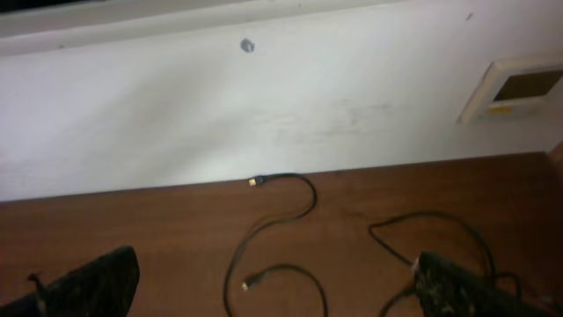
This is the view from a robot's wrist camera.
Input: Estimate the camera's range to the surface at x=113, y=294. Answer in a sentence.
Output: I'd estimate 8.2 cm.
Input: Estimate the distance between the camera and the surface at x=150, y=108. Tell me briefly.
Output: Around 45.6 cm.
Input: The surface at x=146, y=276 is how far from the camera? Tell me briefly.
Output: Around 55.1 cm.
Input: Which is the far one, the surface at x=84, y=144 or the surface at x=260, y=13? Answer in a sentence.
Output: The surface at x=84, y=144 is more distant.
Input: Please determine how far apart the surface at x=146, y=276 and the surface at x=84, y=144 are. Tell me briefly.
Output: Around 27.5 cm, point to point.
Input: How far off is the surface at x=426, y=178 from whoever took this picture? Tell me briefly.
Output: 60.0 cm or so.
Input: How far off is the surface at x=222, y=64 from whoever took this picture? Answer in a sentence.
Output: I'd say 39.2 cm.
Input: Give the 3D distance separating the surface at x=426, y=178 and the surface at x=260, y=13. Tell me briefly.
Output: roughly 47.3 cm
